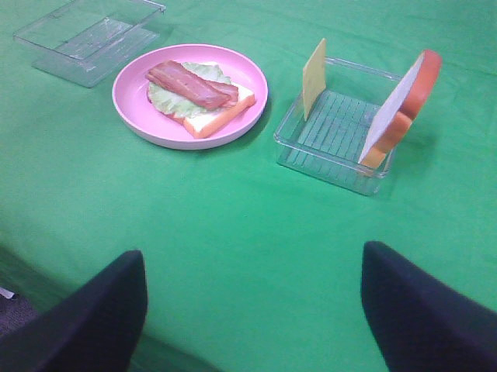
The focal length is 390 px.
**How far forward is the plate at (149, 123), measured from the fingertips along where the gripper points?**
39.6 centimeters

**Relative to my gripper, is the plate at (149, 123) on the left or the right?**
Left

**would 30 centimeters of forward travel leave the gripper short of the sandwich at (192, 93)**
Yep

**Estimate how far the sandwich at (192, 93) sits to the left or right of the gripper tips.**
6.6 centimeters to the left

